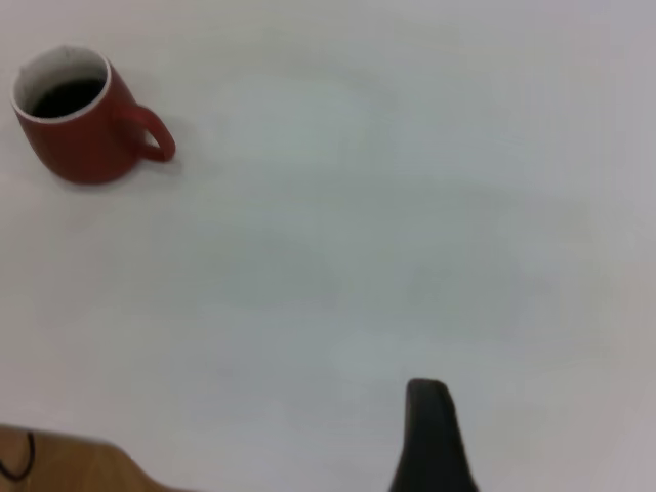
Prompt: Imagine wiping the image blank with a sideways stroke beginning at the right border. Does the pink handle at pixel 139,115 vanish ahead of the centre point?
Response: no

Prompt: If the camera had to dodge the pink handle at pixel 139,115, which way should it dodge, right or left?
Response: right

